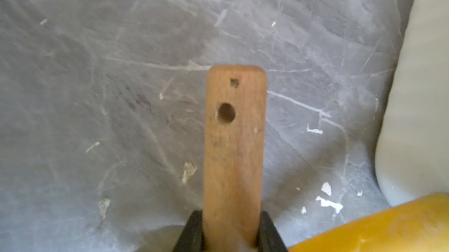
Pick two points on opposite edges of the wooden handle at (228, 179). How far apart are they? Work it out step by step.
Actual size ≈ 2.2 cm
Edge pixels: (203, 178), (261, 181)
Size in the image = √((261 - 203)² + (181 - 178)²) = 58 px
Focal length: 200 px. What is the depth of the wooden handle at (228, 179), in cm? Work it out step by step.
Distance = focal length × actual size / size in the image = 200 × 2.2 / 58 = 7.6 cm
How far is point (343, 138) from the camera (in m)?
0.143
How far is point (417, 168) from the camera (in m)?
0.115
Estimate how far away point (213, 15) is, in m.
0.115
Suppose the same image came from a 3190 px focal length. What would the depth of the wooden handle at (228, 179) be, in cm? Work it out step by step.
Distance = focal length × actual size / size in the image = 3190 × 2.2 / 58 = 121.0 cm
